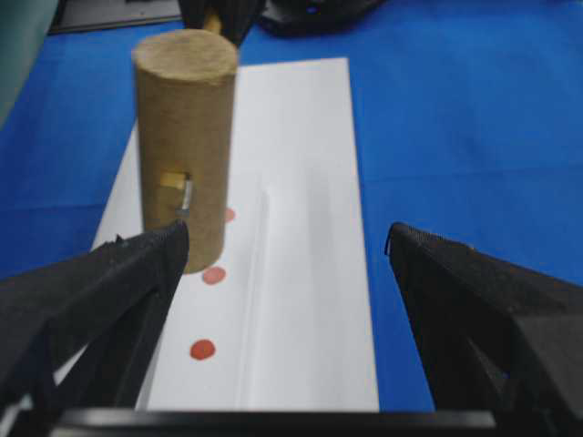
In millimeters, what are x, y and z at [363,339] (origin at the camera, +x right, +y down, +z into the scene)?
(55, 85, 400)

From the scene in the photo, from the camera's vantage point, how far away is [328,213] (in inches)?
19.18

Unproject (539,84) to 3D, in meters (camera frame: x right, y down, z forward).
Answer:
(0.261, -0.133, 0.587)

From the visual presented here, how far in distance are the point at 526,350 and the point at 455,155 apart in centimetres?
45.9

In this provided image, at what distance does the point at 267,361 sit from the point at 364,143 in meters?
0.24

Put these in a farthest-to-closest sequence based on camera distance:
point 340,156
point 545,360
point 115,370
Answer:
point 340,156 > point 115,370 > point 545,360

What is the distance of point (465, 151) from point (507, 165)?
3.9 centimetres

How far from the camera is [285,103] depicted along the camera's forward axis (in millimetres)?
605

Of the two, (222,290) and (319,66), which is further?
(319,66)

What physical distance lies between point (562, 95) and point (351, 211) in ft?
0.86

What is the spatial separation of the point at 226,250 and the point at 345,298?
0.324 ft

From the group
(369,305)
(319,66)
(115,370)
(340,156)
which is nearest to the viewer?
(115,370)

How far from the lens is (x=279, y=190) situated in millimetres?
513

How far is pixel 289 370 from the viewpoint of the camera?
1.275 ft

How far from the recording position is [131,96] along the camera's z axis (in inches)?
25.48

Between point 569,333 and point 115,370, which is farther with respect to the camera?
point 115,370

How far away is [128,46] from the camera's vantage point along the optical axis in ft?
2.38

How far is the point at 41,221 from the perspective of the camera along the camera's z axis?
0.52m

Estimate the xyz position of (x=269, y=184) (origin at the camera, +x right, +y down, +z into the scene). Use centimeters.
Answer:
(-1.2, -2.8, 52.0)

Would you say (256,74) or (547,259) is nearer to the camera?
(547,259)

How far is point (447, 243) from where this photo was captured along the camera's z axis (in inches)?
5.42

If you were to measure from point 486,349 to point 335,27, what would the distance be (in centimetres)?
65.6

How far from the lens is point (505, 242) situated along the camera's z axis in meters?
0.45
